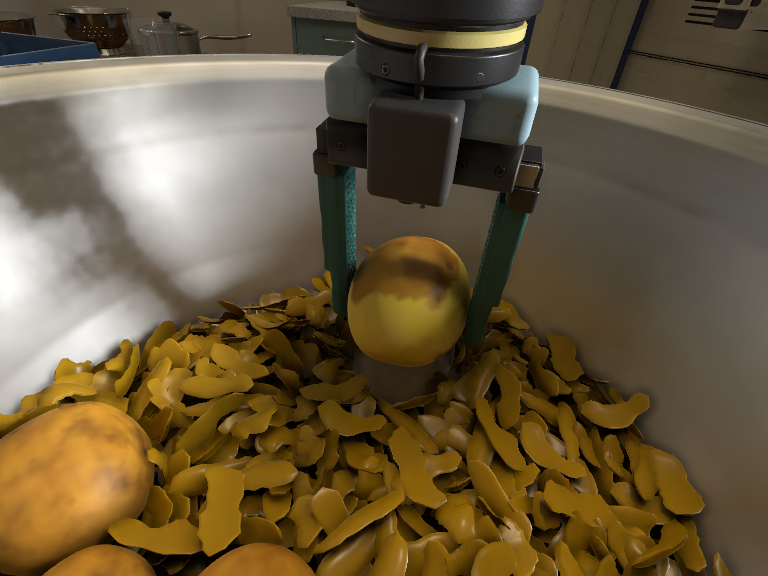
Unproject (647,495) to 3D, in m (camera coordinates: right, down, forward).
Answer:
(0.124, 0.097, 0.192)

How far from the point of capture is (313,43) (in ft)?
6.180

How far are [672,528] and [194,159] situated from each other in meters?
0.332

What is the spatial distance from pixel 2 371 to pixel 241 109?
203 millimetres

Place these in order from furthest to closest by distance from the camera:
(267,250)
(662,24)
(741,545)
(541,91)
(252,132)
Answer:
(662,24) > (267,250) > (252,132) > (541,91) > (741,545)

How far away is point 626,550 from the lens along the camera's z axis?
0.581ft

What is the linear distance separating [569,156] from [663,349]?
130mm

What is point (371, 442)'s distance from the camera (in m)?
0.216

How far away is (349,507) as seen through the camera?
0.620 ft

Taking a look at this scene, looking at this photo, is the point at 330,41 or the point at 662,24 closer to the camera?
the point at 662,24

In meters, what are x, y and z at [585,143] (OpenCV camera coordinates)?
(0.127, -0.091, 0.257)

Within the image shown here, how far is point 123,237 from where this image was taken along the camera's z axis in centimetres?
25.6

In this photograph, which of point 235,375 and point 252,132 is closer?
point 235,375

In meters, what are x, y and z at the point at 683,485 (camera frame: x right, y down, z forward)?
(0.145, 0.096, 0.198)

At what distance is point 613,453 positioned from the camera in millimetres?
215

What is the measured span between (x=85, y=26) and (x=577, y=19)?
56.84 inches

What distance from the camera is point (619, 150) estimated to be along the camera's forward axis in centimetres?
24.5

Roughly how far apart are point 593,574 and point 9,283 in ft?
1.000

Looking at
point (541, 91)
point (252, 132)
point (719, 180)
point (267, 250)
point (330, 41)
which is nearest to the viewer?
point (719, 180)

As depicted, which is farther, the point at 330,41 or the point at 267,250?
the point at 330,41

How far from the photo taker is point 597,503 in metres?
0.194

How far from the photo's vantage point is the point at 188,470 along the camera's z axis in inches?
7.51

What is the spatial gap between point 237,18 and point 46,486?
293.8cm
